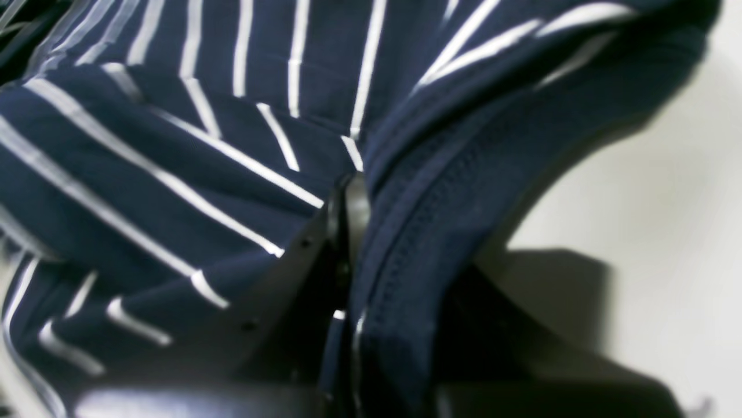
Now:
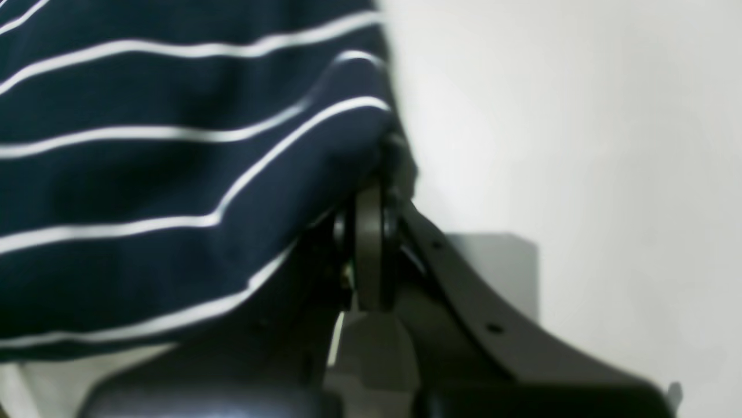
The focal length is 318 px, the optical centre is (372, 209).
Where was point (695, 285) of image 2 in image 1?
out of view
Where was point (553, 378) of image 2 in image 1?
on the gripper
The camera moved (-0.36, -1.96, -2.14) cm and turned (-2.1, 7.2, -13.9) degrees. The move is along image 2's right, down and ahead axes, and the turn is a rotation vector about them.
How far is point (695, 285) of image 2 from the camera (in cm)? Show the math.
In image 1: out of view, so can't triangulate
Depth ≈ 10.6 cm
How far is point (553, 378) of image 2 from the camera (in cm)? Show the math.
In image 1: it moves with the camera, so can't triangulate
Depth ≈ 4.7 cm
